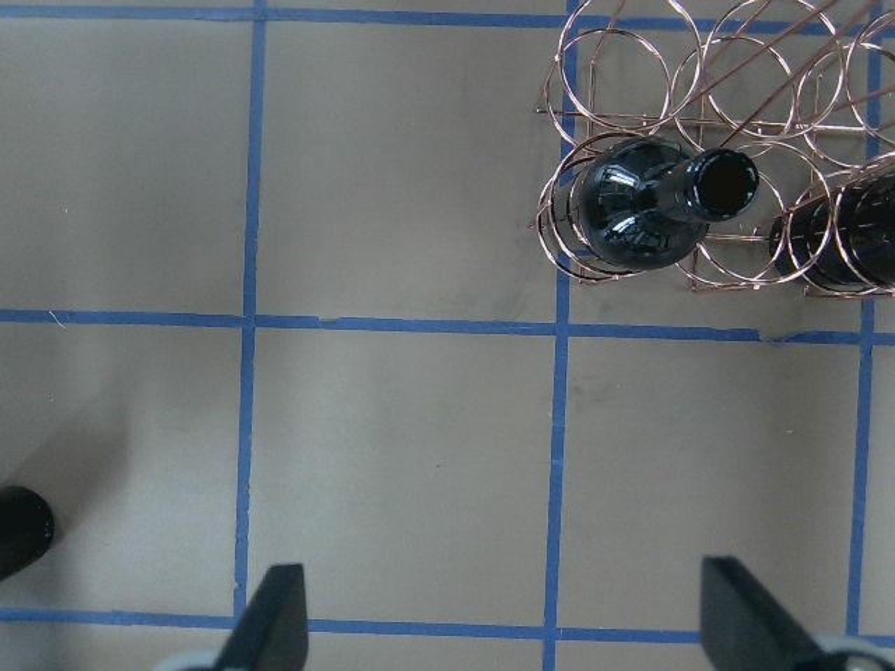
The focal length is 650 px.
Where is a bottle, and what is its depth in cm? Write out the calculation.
Location: (645, 203)
Edge pixels: (619, 144), (696, 244)
Apparent size = sqrt((696 - 619)^2 + (244 - 144)^2) = 126 px
Real size ≈ 6.7 cm
Depth = focal length * real size / apparent size = 650 * 6.7 / 126 = 34.6 cm
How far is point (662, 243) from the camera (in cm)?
33.9
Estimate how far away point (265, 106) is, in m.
0.506
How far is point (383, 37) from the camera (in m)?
0.504
